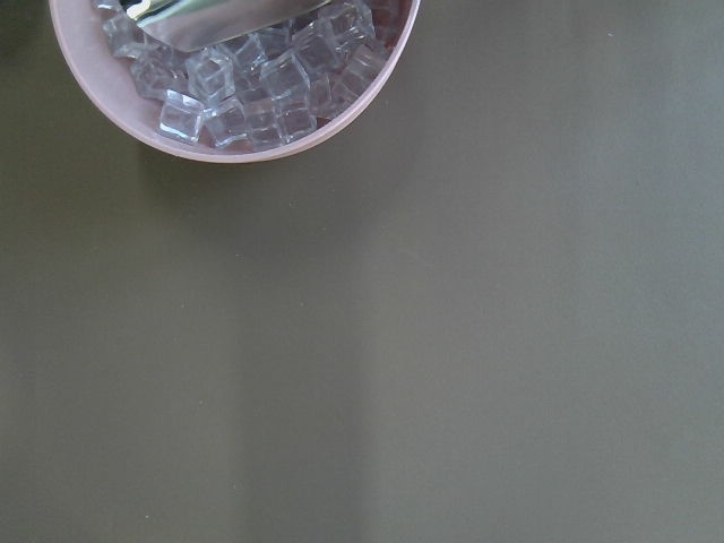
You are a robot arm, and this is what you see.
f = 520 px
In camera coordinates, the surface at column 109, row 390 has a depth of 37.9 cm.
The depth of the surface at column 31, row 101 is 38.0 cm.
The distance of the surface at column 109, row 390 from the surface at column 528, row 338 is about 29.8 cm.
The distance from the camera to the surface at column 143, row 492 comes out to 37.9 cm.
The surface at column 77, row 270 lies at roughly 37.9 cm from the camera.
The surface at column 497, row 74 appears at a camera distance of 34.1 cm.
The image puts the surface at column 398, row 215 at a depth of 35.1 cm.
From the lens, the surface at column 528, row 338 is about 34.4 cm away.
